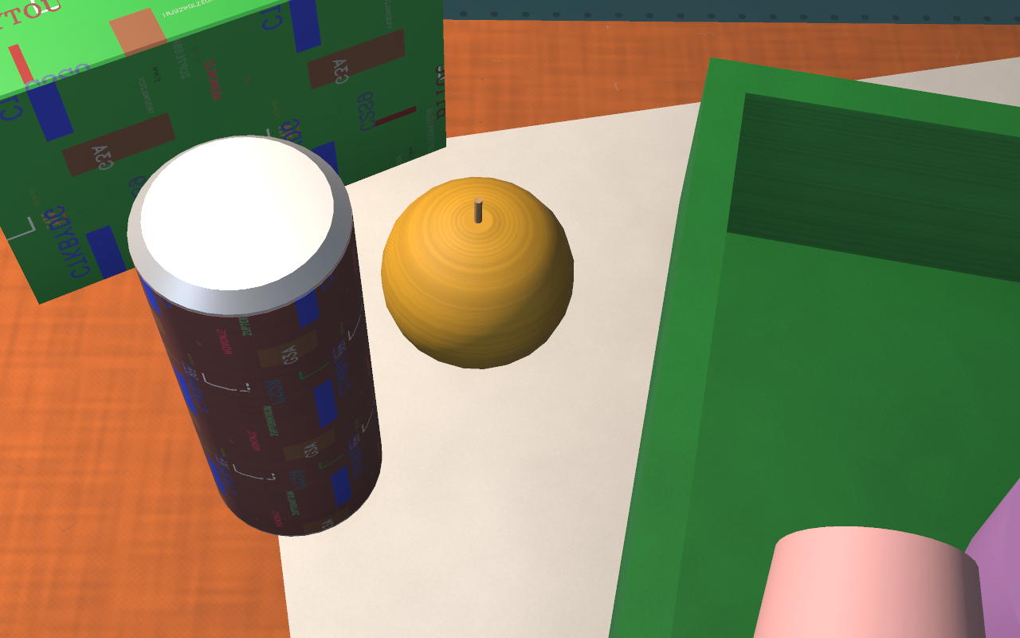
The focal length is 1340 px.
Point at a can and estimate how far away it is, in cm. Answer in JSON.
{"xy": [264, 326], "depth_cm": 31.1}
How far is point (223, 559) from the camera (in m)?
0.413
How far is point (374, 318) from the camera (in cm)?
45.9
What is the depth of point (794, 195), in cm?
45.5
